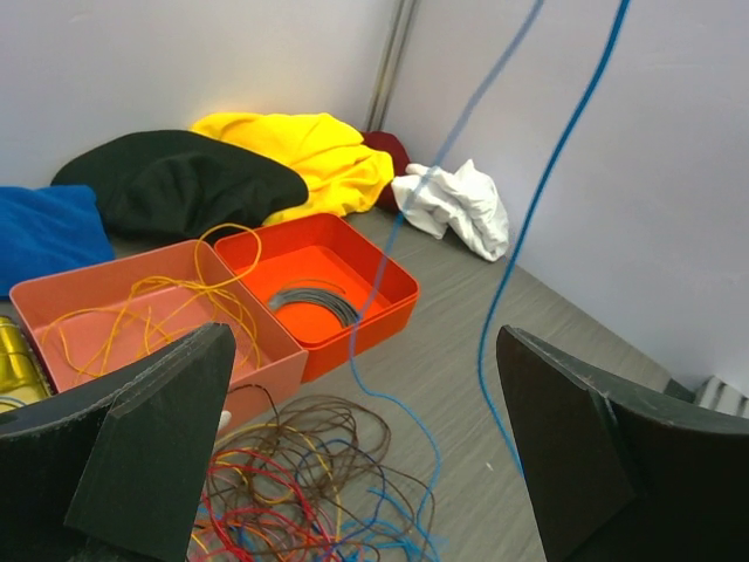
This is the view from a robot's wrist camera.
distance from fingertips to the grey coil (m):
0.421
